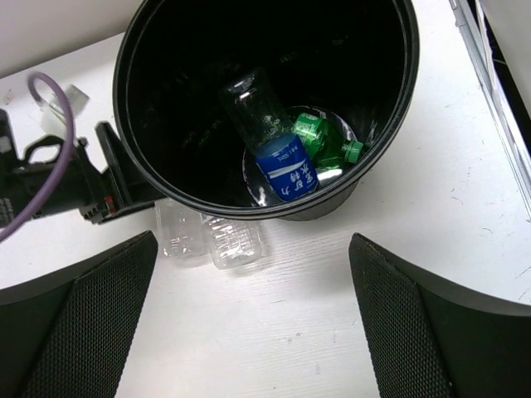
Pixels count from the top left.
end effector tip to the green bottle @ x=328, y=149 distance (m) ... 0.330
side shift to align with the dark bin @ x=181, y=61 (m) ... left 0.081
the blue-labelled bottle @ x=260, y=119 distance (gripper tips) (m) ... 0.274
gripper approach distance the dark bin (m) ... 0.237
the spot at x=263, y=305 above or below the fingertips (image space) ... below
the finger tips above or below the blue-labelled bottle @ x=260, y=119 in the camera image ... below
